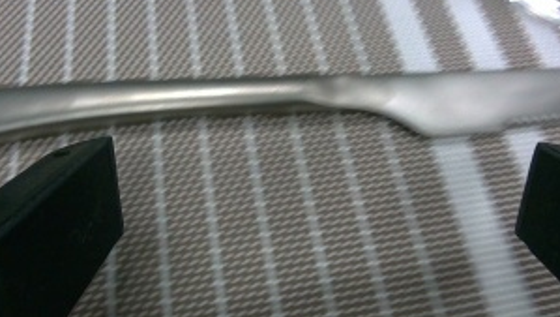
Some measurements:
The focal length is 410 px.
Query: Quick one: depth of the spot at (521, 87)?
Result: 12.0 centimeters
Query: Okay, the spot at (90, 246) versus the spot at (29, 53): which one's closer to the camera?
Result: The spot at (90, 246)
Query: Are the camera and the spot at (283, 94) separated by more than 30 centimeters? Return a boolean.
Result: False
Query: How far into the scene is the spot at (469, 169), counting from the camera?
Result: 11.3 centimeters
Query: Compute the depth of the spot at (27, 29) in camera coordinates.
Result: 12.6 centimeters
